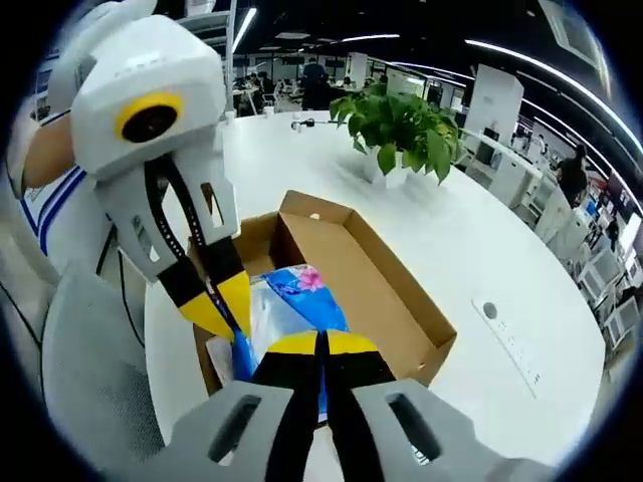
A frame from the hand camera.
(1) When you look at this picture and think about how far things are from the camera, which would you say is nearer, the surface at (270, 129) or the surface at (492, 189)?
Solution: Going with the surface at (270, 129).
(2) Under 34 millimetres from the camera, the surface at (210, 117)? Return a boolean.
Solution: False
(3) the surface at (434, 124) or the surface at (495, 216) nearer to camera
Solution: the surface at (434, 124)
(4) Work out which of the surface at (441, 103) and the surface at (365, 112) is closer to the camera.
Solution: the surface at (365, 112)
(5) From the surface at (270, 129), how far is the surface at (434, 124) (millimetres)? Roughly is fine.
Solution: About 864 millimetres apart.
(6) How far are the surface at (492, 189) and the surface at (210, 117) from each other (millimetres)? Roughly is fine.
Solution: Roughly 3235 millimetres.
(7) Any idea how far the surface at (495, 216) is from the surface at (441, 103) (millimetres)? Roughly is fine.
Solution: approx 5701 millimetres
